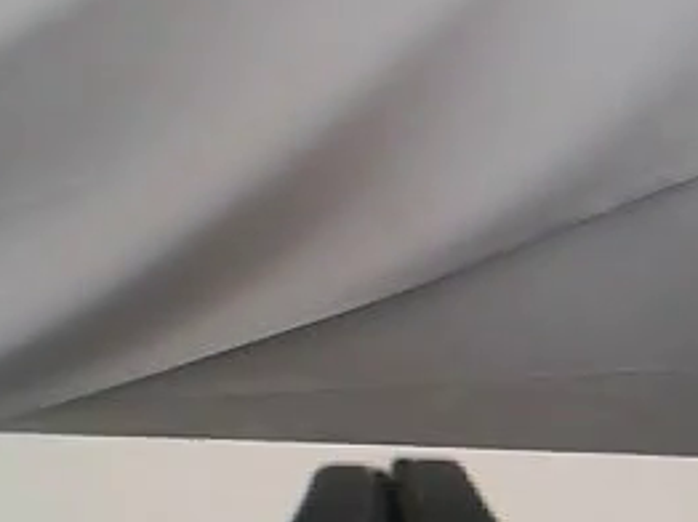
Query: Please report the distance between the lens and the spot at pixel (686,470). In m, please. Format: JSON
Result: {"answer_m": 0.689}
Query: How far back from the lens is the spot at pixel (598,446)? In m, please. Format: JSON
Result: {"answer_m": 1.200}
Query: the camera and the spot at pixel (635,235) less than 2 metres apart? Format: JSON
Result: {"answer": true}
Query: What distance is there between the spot at pixel (568,57) and the spot at pixel (1,318)? In m, please. Format: JSON
Result: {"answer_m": 0.566}
Query: What is the direct line distance between the spot at pixel (27,227) and the spot at pixel (598,446)? In m, please. Format: JSON
Result: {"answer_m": 0.555}
Query: distance camera the spot at pixel (27,227)
In m, please. Format: JSON
Result: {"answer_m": 1.186}
Query: Need depth of the spot at pixel (568,57) from the camera. In m, please. Format: JSON
Result: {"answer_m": 1.092}
